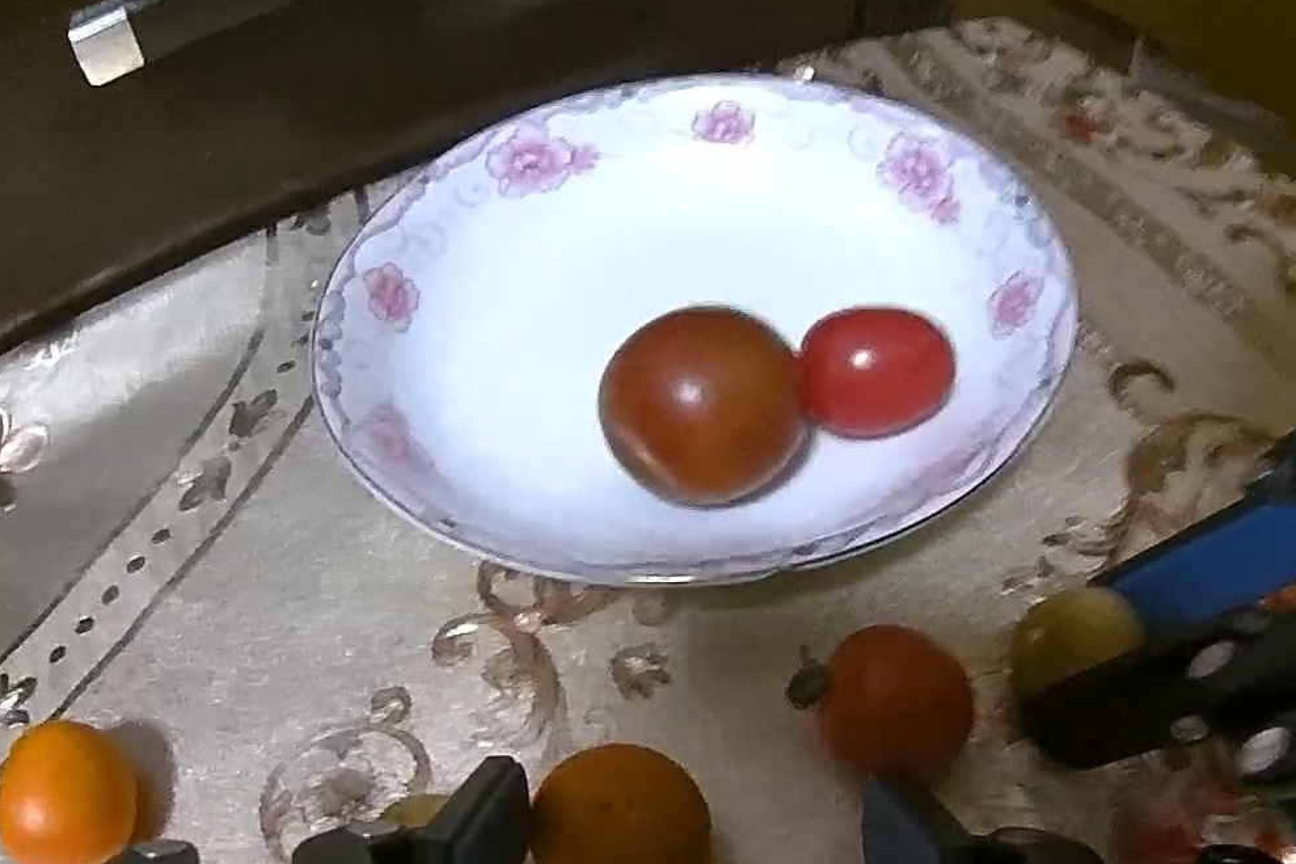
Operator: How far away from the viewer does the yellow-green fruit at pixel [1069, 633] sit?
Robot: 0.17 metres
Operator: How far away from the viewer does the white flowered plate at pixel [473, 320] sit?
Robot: 0.25 metres
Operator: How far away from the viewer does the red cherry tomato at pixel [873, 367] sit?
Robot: 0.20 metres
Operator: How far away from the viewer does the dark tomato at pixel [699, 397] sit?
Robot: 0.19 metres
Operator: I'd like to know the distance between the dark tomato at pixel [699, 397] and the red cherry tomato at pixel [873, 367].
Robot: 0.04 metres
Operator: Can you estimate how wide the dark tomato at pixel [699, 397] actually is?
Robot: 0.04 metres
